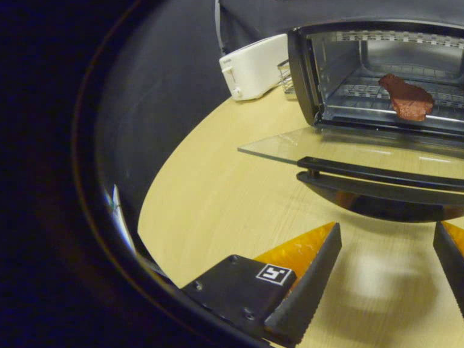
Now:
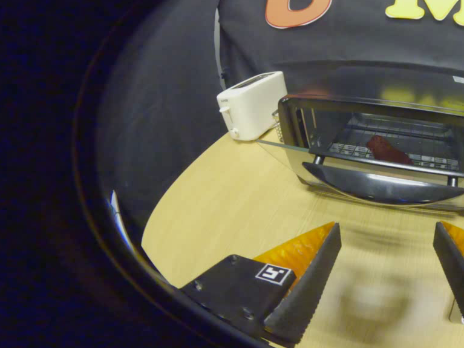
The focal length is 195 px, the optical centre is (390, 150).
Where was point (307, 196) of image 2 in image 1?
[313, 143]
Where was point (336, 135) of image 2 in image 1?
[345, 78]
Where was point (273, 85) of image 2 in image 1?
[277, 44]
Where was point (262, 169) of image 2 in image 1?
[265, 122]
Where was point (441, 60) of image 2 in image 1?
[447, 18]
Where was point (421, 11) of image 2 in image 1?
out of view
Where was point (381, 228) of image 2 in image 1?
[400, 169]
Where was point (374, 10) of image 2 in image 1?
out of view
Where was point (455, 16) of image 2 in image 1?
out of view
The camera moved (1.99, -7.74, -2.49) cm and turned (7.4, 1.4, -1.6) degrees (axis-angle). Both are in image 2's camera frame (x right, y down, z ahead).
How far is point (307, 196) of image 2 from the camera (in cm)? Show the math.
Same point in image 1: (313, 143)
Lens distortion: too large to triangulate
Estimated depth ≈ 32.2 cm
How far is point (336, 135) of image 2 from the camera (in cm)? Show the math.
Same point in image 1: (345, 78)
Lens distortion: too large to triangulate
Estimated depth ≈ 37.8 cm
